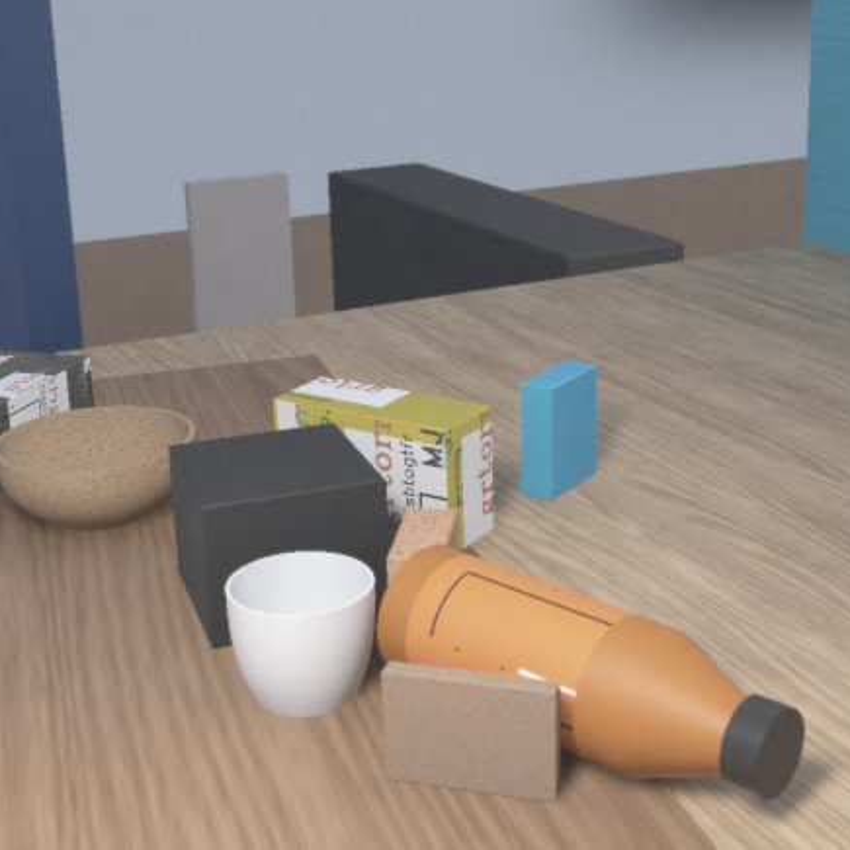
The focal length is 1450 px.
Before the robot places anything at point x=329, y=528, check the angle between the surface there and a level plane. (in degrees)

90°

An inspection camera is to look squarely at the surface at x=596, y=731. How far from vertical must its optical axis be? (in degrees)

87°

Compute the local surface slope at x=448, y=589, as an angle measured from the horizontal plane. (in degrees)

32°

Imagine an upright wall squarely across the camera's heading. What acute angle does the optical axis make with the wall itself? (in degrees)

71°

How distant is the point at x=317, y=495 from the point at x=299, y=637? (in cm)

8.1 centimeters

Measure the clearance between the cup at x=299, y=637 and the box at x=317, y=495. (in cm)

1.8 centimeters

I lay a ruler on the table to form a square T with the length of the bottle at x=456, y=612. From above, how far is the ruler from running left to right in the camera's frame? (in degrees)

46°

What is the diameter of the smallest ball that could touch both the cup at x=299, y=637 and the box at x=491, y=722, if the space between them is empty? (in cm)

3.7 centimeters

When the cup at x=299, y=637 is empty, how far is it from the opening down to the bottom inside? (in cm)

3.7 centimeters

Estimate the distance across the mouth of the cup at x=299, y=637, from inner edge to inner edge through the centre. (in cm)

5.3 centimeters

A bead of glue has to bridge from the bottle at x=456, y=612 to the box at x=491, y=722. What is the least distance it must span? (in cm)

0.5 centimeters

